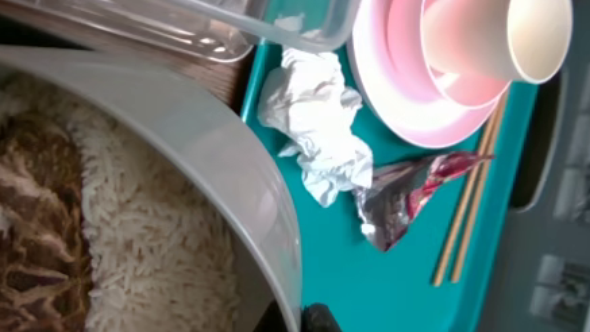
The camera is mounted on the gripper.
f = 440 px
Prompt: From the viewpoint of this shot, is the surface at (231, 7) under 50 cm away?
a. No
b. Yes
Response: b. Yes

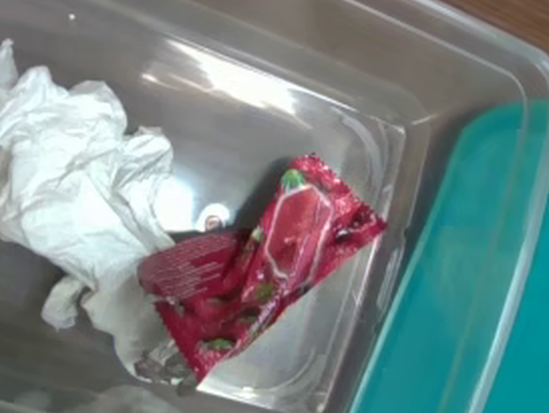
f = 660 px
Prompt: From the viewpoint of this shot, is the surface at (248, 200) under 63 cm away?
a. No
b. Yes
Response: b. Yes

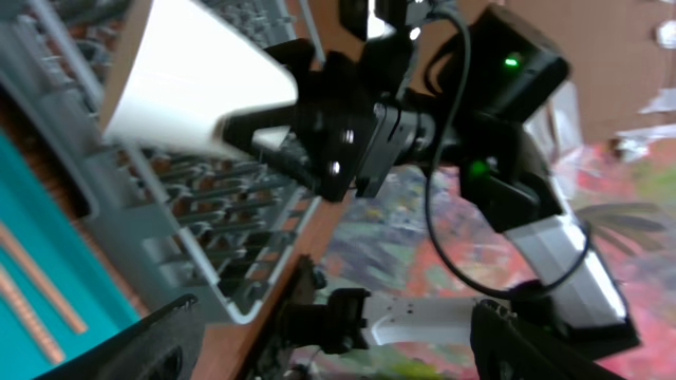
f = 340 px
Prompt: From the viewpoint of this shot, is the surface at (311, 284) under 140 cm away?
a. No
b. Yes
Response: b. Yes

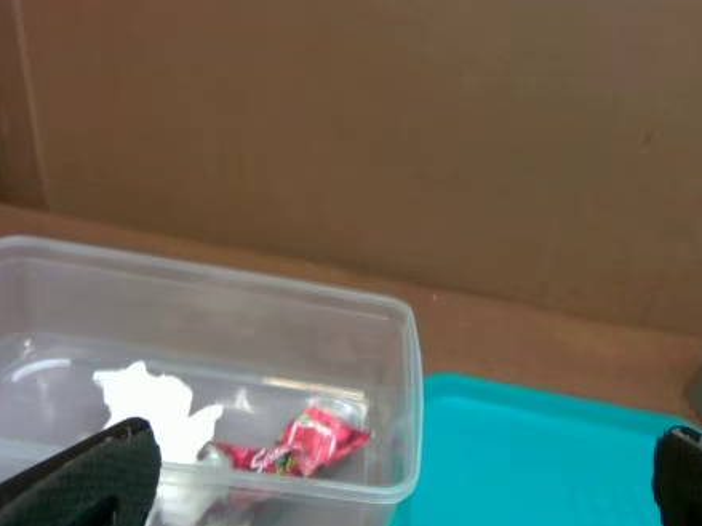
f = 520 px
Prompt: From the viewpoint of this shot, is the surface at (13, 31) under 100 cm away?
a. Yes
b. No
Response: a. Yes

